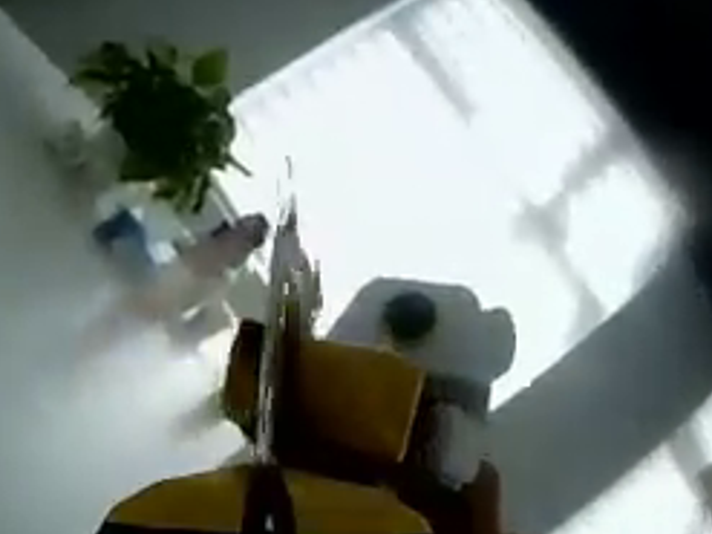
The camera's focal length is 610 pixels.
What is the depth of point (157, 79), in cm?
115.7
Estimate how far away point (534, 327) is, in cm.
239.2
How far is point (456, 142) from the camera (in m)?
2.586
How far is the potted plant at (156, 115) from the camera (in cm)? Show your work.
True span ≈ 31.1 cm
Opposite edges: (151, 44), (162, 197)
Span in the image = √((162 - 151)² + (197 - 44)²) = 153 px
Distance from the camera = focal length · true span / span in the image = 610 · 31.1 / 153 = 124.0 cm
